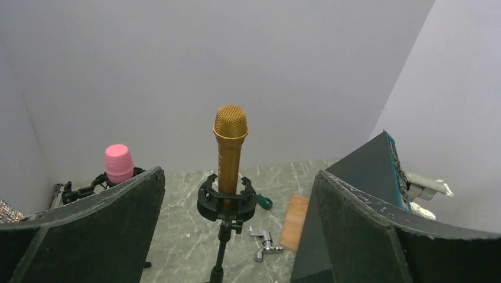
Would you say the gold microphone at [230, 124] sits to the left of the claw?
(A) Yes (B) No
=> A
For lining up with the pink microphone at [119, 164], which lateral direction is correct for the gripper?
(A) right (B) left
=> B
